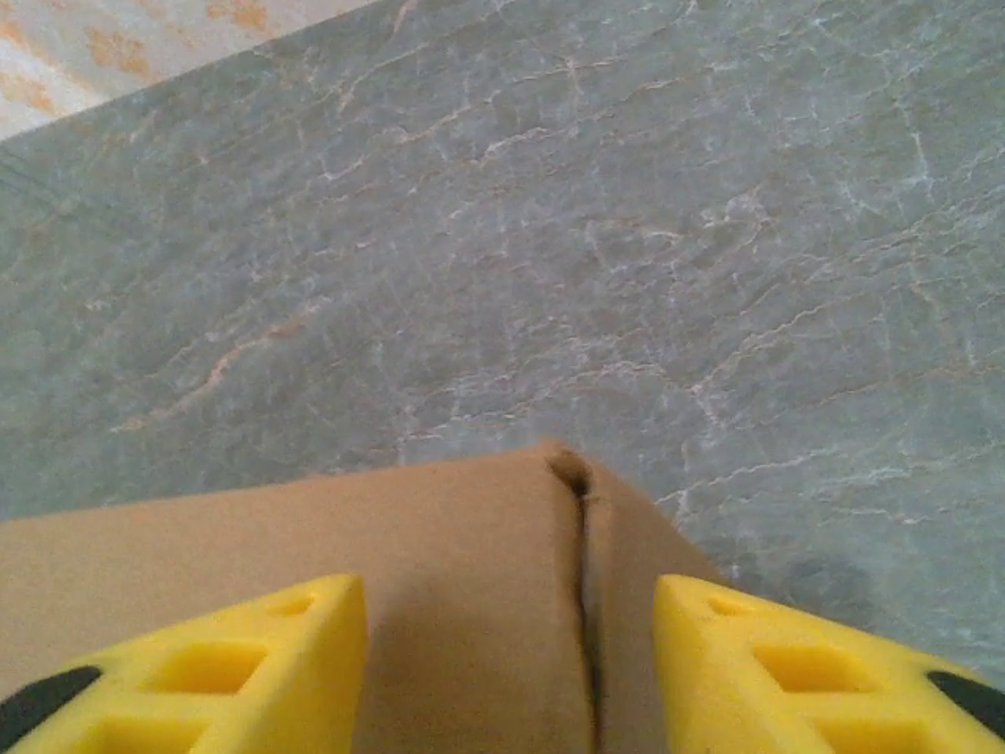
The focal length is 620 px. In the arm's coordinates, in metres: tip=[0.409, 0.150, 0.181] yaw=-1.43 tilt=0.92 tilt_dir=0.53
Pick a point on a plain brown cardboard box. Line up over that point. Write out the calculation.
Plain brown cardboard box: at (507, 566)
Spot straight below the gripper: (524, 603)
Error right in the picture ≈ -0.004 m
Error up in the picture ≈ 0.006 m
Picture right, in the arm's axes = (cos(yaw), sin(yaw)) = (cos(-1.43), sin(-1.43)) = (0.140, -0.990)
Picture up, in the arm's axes = (-sin(yaw), cos(yaw)) = (0.990, 0.140)
Move = error right × picture right + error up × picture up = -0.004 × (0.140, -0.990) + 0.006 × (0.990, 0.140) = (0.005, 0.005) m
Target = tip + move = (0.409, 0.150) + (0.005, 0.005) = (0.414, 0.155) m
Distance to move = √(0.005² + 0.005²) = 0.007 m
Already lined up (within 0.02 m)? 0.007 < 0.02, so yes
